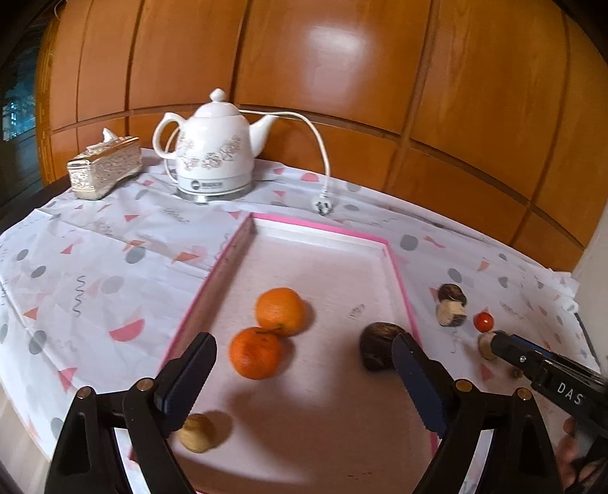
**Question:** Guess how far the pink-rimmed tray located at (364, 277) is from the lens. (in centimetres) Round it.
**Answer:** The estimated depth of the pink-rimmed tray located at (364, 277) from the camera is 28cm.

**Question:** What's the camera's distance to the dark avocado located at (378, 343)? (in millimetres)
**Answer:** Along the camera's viewing axis, the dark avocado located at (378, 343) is 175mm out.

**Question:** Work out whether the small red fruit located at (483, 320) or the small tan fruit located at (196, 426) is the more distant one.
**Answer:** Of the small red fruit located at (483, 320) and the small tan fruit located at (196, 426), the one farther from the camera is the small red fruit.

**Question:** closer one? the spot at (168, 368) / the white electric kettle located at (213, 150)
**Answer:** Weighing the spot at (168, 368) against the white electric kettle located at (213, 150) for camera distance, the nearer is the spot at (168, 368).

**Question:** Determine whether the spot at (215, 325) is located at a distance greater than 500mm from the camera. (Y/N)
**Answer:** N

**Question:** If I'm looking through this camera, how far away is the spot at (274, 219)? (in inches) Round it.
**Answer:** Looking through the camera, the spot at (274, 219) is about 12in away.

